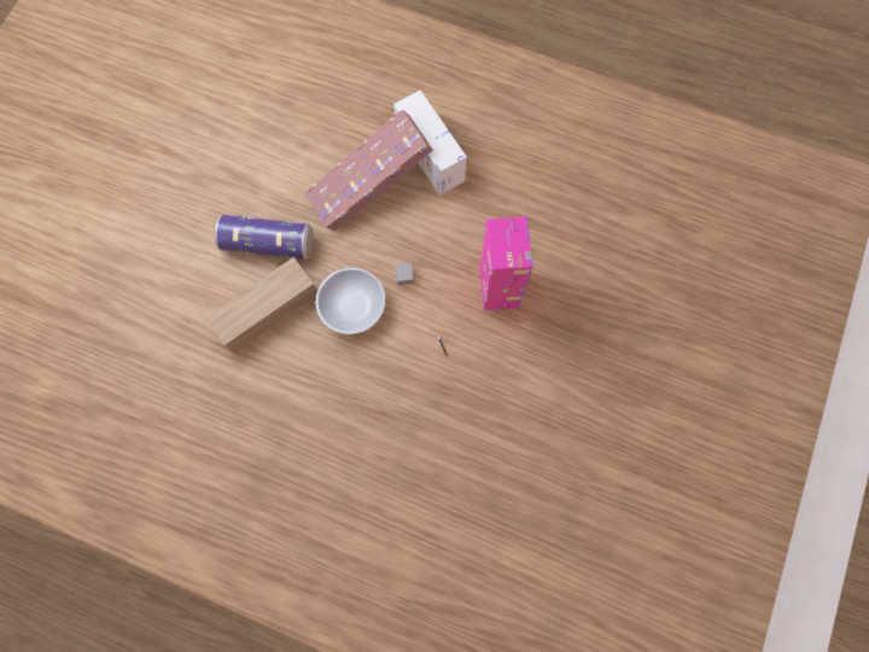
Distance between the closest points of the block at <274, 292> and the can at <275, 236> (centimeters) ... 0.6
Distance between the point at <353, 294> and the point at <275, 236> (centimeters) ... 13.7
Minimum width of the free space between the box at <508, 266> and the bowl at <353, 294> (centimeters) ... 14.0
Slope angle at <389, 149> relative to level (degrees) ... 24
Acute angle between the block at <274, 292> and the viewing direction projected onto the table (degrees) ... 55
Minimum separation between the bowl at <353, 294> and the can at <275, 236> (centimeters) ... 4.5
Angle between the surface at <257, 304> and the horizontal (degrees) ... 0
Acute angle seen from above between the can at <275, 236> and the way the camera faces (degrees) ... 81
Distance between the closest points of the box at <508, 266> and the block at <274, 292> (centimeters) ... 23.8
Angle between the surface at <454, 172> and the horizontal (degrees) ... 90
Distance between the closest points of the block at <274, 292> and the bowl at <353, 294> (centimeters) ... 0.6
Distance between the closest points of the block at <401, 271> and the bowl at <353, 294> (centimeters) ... 2.6
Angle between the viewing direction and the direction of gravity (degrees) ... 16
